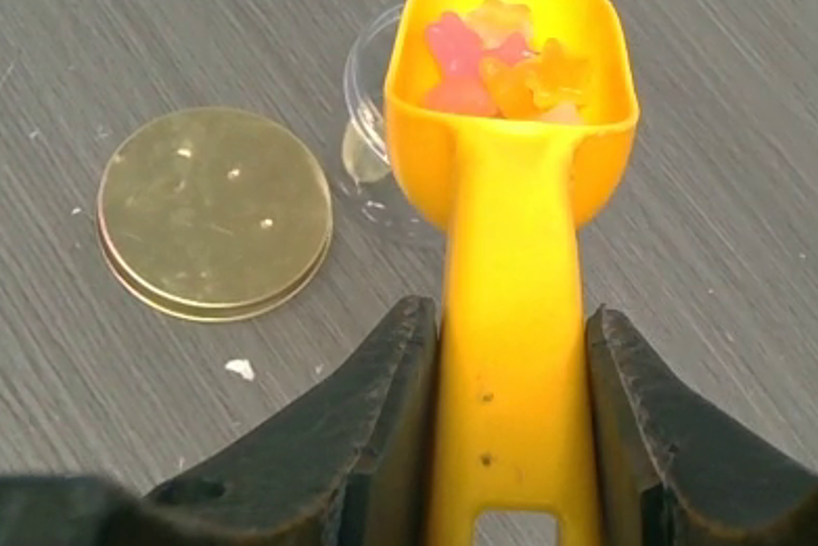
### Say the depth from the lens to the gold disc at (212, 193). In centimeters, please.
33.4 centimeters

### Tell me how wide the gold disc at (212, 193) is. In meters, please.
0.081 meters

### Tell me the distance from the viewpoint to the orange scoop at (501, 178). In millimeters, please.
167 millimeters

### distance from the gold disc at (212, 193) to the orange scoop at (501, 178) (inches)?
7.9 inches

